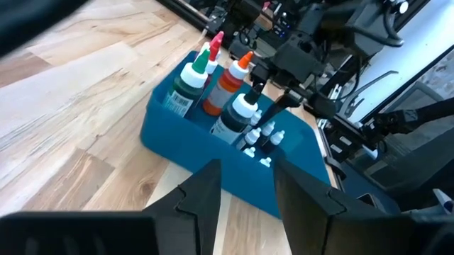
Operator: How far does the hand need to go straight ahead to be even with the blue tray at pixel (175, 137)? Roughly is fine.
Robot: 13 centimeters
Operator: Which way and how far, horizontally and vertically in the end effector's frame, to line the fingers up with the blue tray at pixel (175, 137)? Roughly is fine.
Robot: 7 centimeters left and 4 centimeters down
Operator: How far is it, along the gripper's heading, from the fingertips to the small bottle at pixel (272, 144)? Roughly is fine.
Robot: 26 centimeters
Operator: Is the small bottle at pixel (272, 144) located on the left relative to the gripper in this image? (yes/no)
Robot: no
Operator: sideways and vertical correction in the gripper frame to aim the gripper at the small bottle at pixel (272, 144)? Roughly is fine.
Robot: 6 centimeters right and 10 centimeters down
